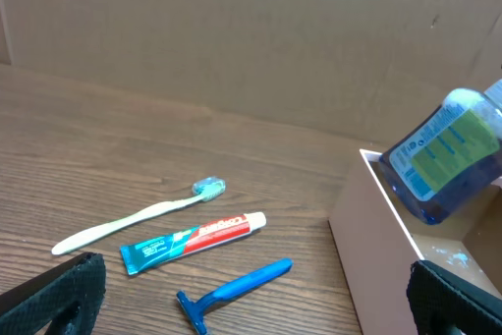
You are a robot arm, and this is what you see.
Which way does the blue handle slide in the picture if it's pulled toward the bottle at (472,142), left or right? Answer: right
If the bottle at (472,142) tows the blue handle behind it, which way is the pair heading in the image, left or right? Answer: right
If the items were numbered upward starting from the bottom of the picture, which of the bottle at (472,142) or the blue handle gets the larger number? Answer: the bottle
